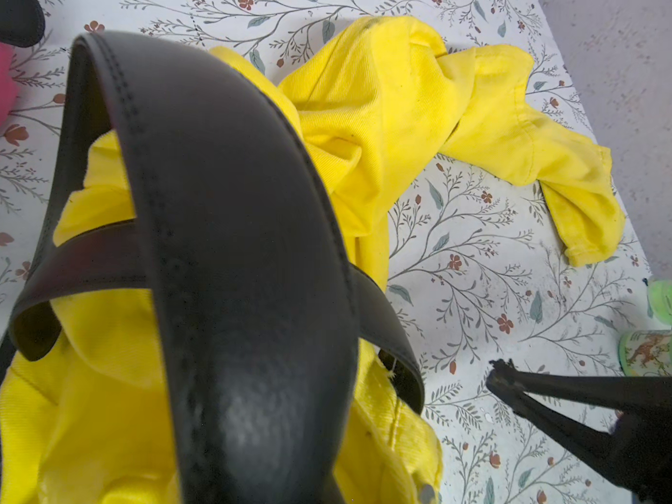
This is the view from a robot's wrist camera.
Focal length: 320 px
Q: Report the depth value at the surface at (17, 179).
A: about 7.2 in
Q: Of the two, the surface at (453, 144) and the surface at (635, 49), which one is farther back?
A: the surface at (635, 49)
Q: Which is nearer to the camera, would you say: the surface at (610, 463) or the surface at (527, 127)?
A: the surface at (610, 463)
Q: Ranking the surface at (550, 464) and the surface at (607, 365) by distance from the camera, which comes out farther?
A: the surface at (607, 365)
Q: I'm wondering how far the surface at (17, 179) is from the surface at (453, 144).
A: about 14.7 in
